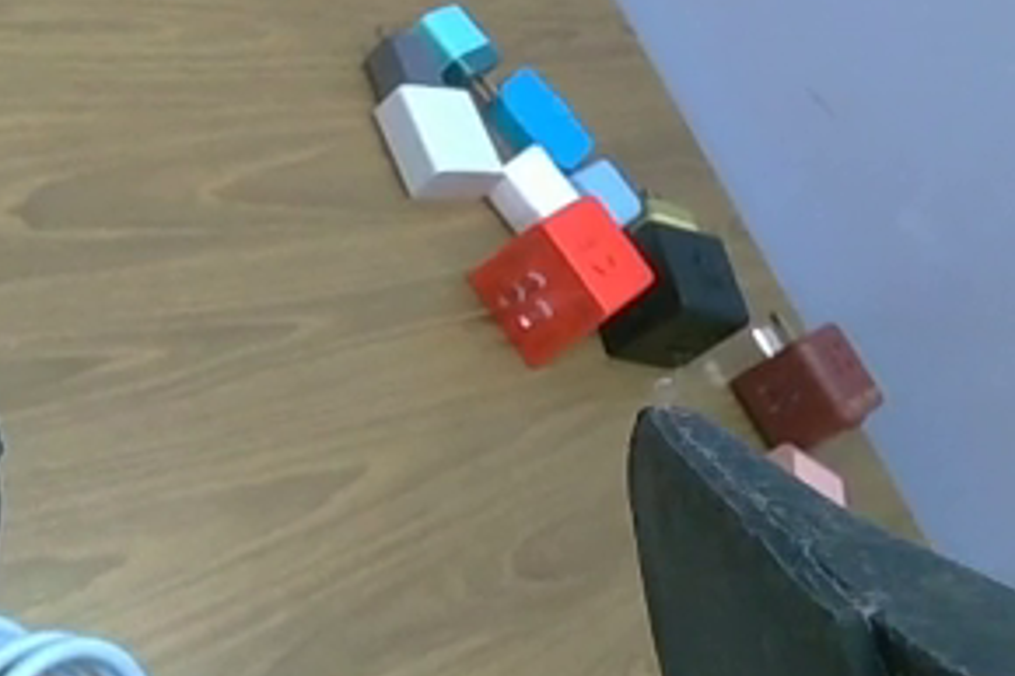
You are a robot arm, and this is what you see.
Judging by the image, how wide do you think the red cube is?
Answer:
around 8.0 centimetres
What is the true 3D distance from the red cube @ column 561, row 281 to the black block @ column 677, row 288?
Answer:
around 7.9 centimetres
